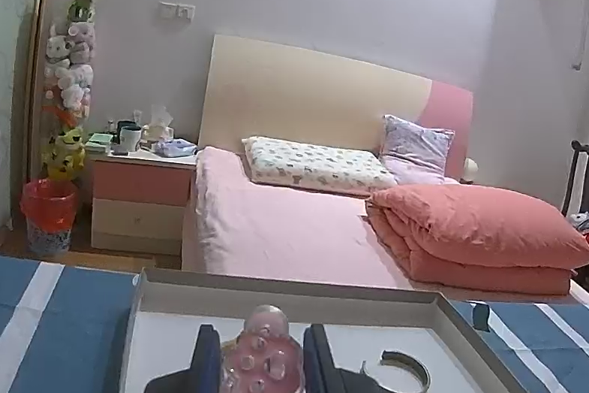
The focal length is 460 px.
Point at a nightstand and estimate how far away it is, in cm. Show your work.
Location: (141, 192)
Opposite edges: (136, 251), (145, 150)
Apparent size = √((145 - 136)² + (251 - 150)²) = 101 px
Actual size ≈ 46.7 cm
Distance = focal length × actual size / apparent size = 460 × 46.7 / 101 = 212.7 cm
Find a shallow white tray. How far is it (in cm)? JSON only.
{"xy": [474, 392], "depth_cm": 37.9}
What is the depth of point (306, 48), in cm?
220.7
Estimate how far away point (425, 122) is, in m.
2.348
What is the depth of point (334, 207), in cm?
177.7
